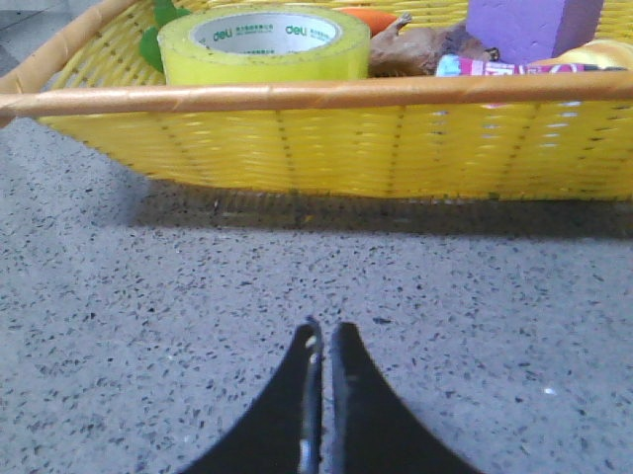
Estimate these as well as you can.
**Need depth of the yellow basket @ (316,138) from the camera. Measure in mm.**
about 185 mm

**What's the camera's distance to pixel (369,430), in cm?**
about 7.2 cm

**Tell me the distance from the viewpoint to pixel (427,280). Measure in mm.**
about 191 mm

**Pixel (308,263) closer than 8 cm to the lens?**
no

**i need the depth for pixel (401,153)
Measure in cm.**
about 19.1 cm

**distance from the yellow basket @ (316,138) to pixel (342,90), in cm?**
about 2.8 cm

